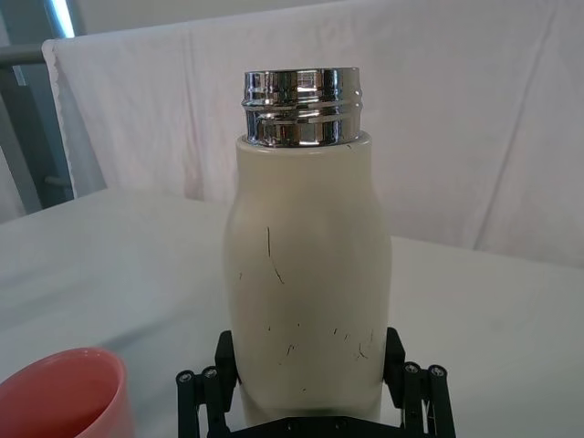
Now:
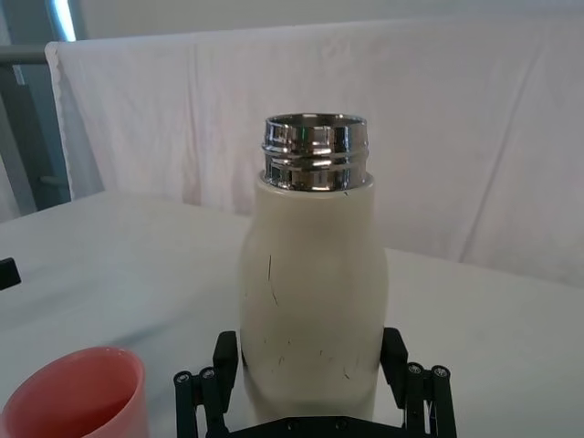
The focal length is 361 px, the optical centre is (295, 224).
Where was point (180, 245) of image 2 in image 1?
[179, 241]
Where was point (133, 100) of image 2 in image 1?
[131, 95]
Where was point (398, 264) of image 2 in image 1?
[406, 253]
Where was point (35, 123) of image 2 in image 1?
[37, 124]
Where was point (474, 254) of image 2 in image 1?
[487, 241]
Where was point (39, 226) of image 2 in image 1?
[39, 226]
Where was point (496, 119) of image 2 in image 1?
[508, 96]
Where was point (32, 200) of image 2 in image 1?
[38, 201]
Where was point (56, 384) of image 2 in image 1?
[29, 390]
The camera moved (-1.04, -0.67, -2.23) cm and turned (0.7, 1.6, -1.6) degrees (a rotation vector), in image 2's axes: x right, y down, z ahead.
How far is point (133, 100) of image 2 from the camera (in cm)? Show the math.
In image 1: (131, 95)
Lens distortion: small
Without the rotation = (131, 95) rotated by (-0.7, -1.6, 1.6) degrees = (123, 94)
Disparity in x = 123 - 133 = -10 px
Pixels from centre = 123 - 295 = -172 px
Depth = (focal length · move right - pixels from centre · move ahead) / disparity = (361 · (-1.04) - (-172) · (-2.23)) / (-10) = (-375.44 - 383.56) / (-10) = -759 / (-10) = 75.9 cm
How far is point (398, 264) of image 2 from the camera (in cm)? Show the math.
In image 1: (406, 253)
Lens distortion: small
Without the rotation = (406, 253) rotated by (-0.7, -1.6, 1.6) degrees = (394, 260)
Disparity in x = 394 - 398 = -4 px, too small to triangulate
Depth ≈ 49.0 cm
